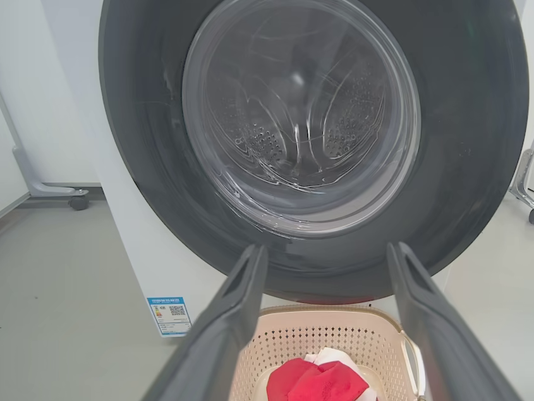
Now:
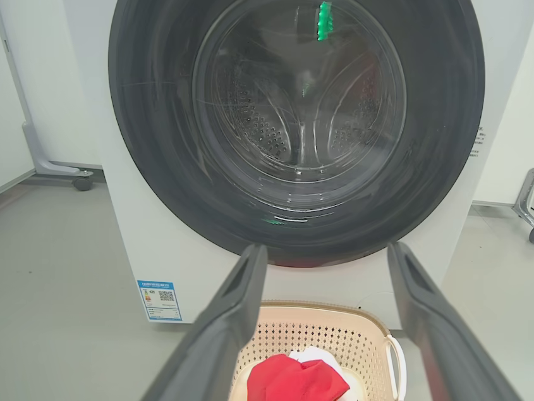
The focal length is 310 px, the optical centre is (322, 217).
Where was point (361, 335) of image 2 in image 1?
[374, 332]
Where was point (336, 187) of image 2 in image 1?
[336, 188]
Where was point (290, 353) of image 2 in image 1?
[305, 356]
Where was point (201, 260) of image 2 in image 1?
[207, 272]
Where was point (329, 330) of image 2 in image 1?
[342, 330]
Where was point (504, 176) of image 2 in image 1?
hidden
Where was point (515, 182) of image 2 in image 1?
hidden
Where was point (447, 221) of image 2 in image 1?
hidden
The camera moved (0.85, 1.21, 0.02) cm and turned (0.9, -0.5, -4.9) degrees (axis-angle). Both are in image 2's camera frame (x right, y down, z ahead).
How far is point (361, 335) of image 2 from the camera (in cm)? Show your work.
In image 1: (374, 332)
Lens distortion: small
Corrected for the turn = (374, 332) rotated by (-0.9, 0.5, 4.9) degrees = (367, 342)
Parallax in y = 342 - 335 = 7 px, too small to triangulate
Estimated depth ~ 49.2 cm
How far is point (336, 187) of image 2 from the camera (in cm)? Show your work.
In image 1: (336, 188)
Lens distortion: small
Corrected for the turn = (336, 188) rotated by (-0.9, 0.5, 4.9) degrees = (341, 194)
Parallax in y = 194 - 187 = 7 px, too small to triangulate
Estimated depth ~ 48.7 cm
